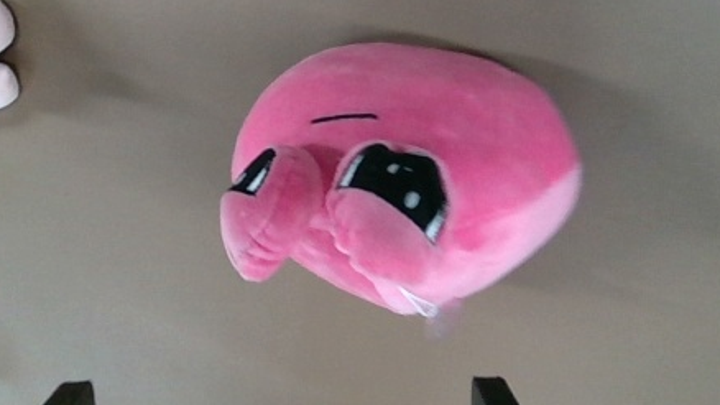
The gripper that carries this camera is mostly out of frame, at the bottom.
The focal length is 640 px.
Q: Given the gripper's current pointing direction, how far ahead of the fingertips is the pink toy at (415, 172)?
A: That'd be 0.096 m.
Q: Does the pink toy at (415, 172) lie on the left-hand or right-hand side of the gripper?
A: The pink toy at (415, 172)? right.
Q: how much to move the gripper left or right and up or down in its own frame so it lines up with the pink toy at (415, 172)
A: It's 0.047 m to the right and 0.043 m up.
